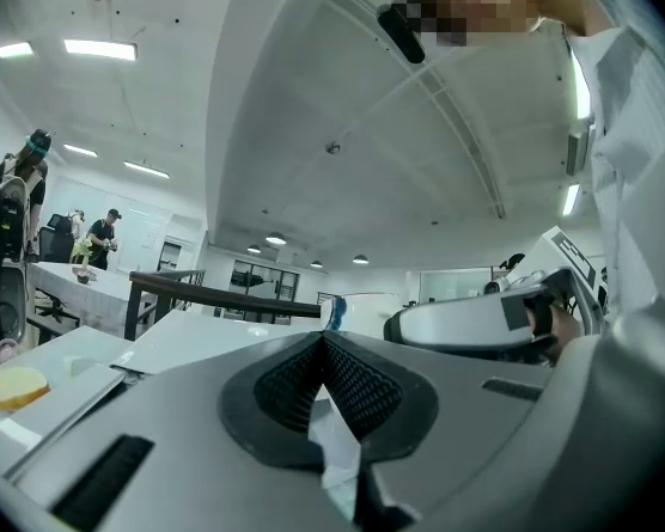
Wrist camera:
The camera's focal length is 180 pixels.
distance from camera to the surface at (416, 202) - 373.2 cm
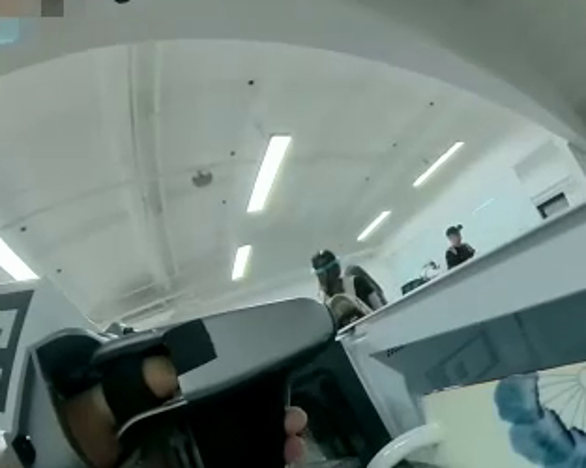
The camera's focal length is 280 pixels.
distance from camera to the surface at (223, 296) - 547.8 cm
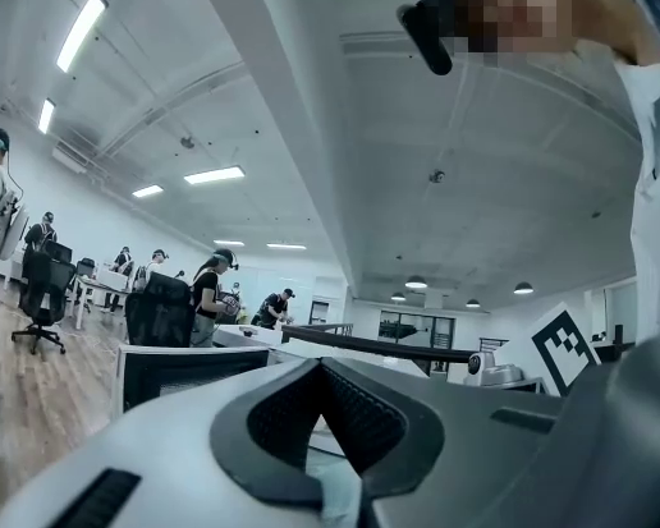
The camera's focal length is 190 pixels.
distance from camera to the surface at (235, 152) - 289.5 cm
